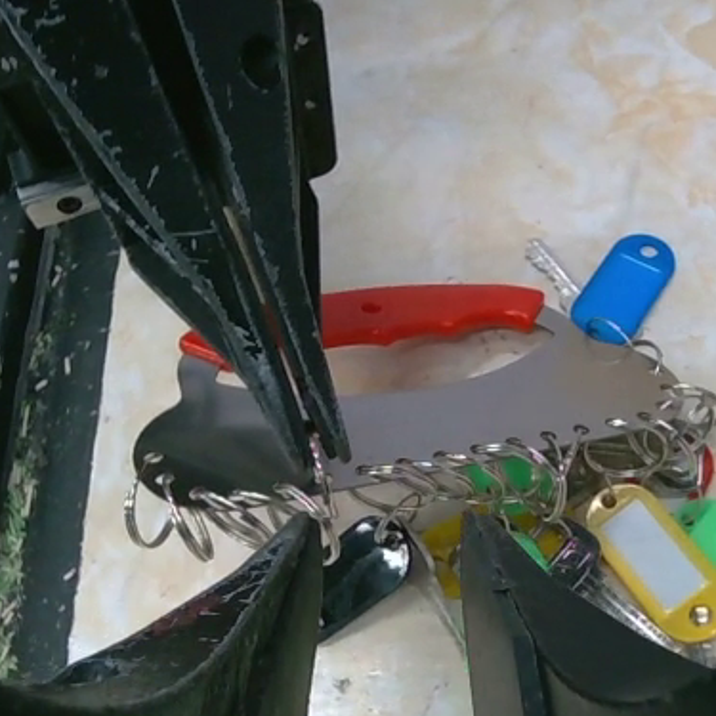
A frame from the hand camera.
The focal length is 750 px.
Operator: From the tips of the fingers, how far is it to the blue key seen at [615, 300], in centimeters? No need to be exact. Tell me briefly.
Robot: Looks like 13cm.
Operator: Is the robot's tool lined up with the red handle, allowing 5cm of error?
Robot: Yes.
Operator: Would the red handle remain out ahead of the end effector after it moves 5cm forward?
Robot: Yes.
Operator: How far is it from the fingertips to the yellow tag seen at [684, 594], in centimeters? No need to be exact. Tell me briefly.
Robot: The yellow tag seen at [684, 594] is 10cm away.
